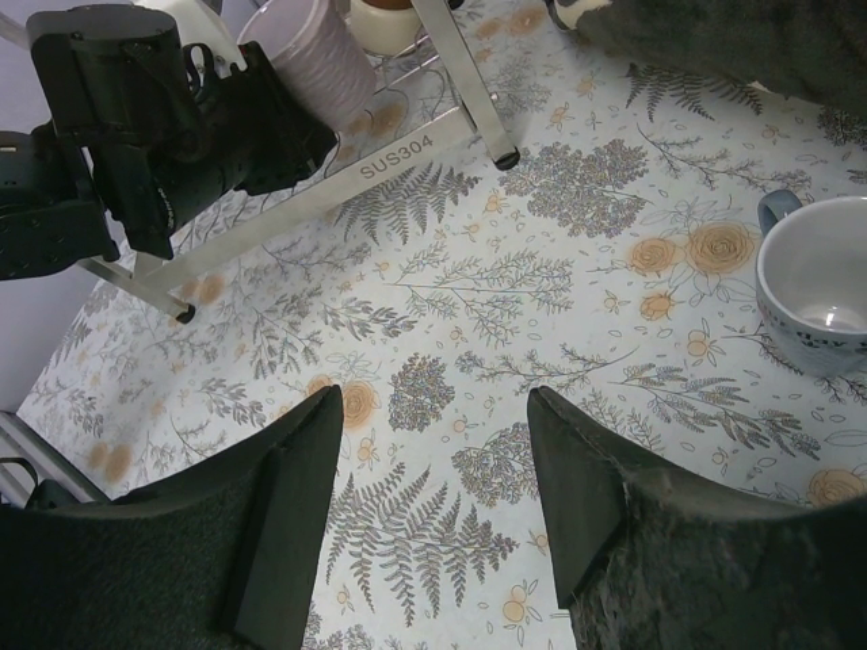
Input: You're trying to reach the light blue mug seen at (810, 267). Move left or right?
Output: right
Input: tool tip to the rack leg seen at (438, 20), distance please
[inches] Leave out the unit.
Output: 11.7
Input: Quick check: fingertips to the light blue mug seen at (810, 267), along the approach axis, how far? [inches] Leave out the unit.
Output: 4.8
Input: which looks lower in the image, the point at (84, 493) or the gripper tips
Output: the point at (84, 493)
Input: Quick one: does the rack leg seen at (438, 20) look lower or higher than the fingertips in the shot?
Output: higher
